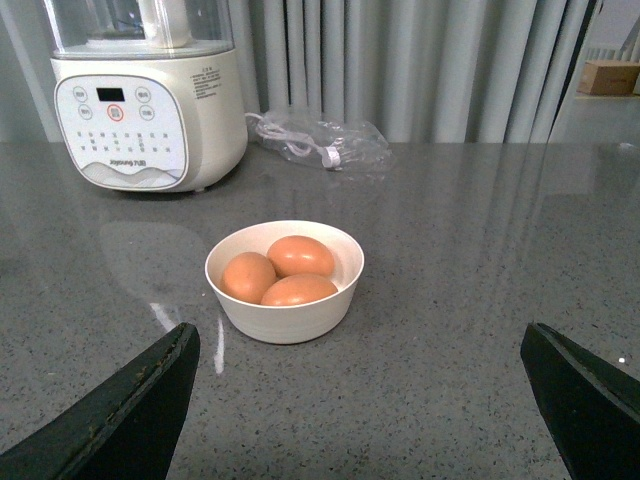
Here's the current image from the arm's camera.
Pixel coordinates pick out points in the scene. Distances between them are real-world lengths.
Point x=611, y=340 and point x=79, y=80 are 546 mm apart.
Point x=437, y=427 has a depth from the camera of 228 mm.
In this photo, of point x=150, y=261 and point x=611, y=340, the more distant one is point x=150, y=261.
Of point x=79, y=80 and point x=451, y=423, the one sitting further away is point x=79, y=80.
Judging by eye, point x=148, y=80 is 414 mm from the camera.
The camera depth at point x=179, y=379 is 88 mm.
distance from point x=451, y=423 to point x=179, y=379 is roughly 193 mm
